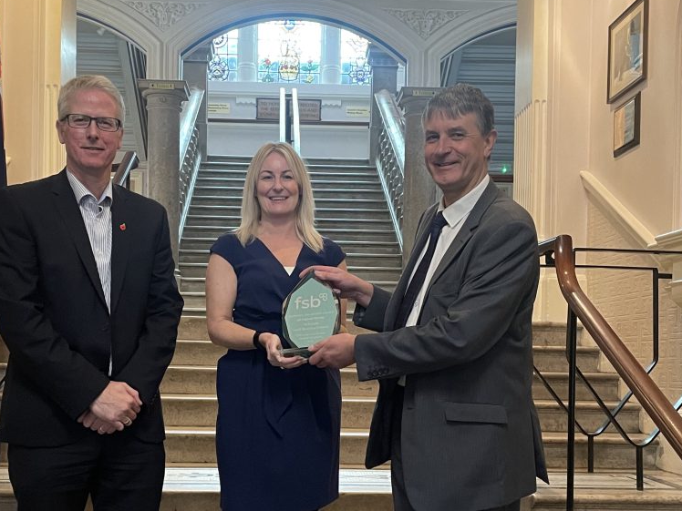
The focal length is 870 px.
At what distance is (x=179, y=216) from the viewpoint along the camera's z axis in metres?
7.78

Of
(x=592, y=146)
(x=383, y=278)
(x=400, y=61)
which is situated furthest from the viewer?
(x=400, y=61)

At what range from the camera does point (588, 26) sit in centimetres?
582

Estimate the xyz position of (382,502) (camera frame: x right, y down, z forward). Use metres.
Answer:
(0.17, 1.00, 3.55)

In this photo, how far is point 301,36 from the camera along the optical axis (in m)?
17.8

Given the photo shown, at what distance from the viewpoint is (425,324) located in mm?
1986

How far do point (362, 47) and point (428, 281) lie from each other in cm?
1626

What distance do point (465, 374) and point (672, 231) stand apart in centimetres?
270

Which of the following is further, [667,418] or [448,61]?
[448,61]

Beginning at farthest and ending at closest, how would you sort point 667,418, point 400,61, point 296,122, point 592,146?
point 400,61 > point 296,122 > point 592,146 > point 667,418

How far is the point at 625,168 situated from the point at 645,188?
13.0 inches

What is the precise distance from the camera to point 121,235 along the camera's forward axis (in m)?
2.10

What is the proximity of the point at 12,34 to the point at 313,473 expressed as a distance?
4.00 meters

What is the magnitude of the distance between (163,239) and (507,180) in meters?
7.46

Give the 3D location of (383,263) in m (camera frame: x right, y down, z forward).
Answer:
(0.40, 0.08, 8.31)

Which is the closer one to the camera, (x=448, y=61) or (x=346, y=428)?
(x=346, y=428)

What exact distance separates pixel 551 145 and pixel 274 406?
3845mm

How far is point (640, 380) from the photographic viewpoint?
9.24ft

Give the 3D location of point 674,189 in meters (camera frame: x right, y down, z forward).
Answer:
(1.72, -0.34, 4.60)

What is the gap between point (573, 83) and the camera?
5.82m

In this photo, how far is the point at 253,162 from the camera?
2.63 meters

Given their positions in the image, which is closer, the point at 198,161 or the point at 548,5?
the point at 548,5

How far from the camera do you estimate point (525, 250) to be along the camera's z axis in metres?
1.96
